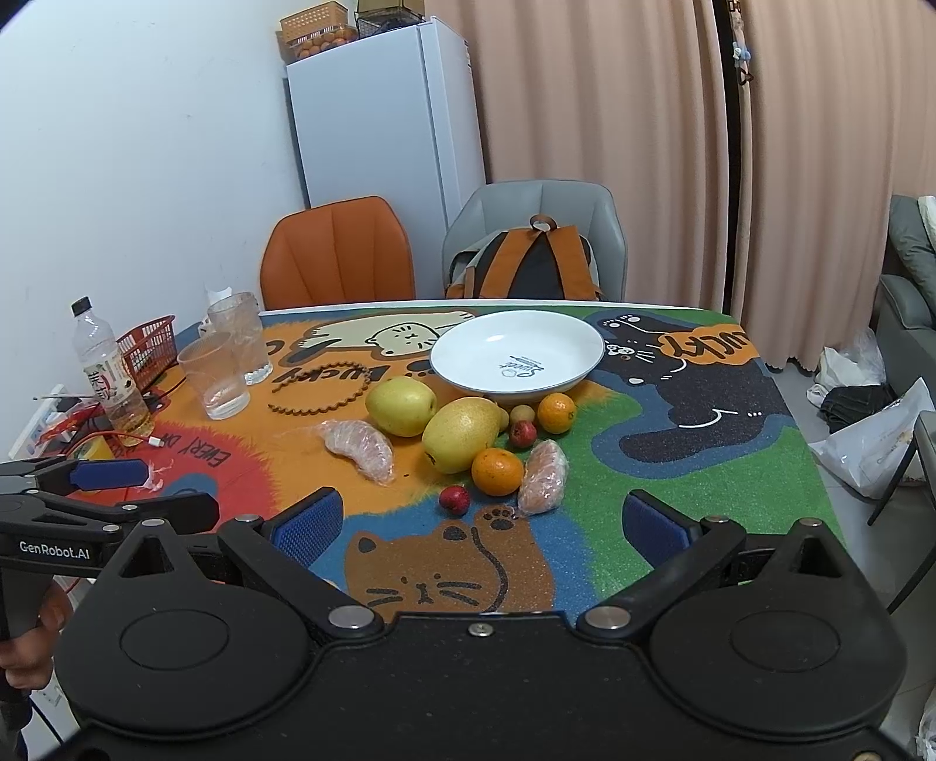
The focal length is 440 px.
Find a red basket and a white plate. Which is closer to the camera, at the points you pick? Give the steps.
Red basket: pixel (151, 350), depth ≈ 68.3 cm
White plate: pixel (518, 355), depth ≈ 56.1 cm
Comparison: 56.1 < 68.3
Answer: white plate
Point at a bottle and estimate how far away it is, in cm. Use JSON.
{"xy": [105, 379], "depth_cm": 42.9}
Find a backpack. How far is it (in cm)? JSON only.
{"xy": [534, 263], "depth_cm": 95.7}
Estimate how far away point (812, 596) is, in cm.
5.0
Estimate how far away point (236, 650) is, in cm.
4.4
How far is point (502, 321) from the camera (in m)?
0.593
